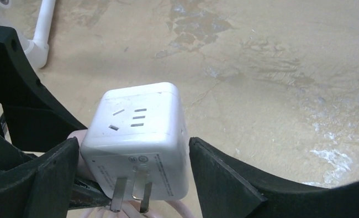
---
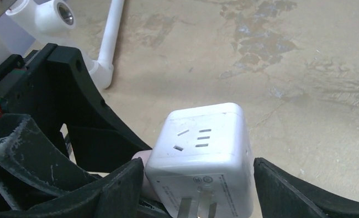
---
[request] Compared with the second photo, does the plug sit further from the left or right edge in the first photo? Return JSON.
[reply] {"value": "right"}
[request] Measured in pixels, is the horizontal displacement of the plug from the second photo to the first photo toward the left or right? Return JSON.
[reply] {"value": "left"}
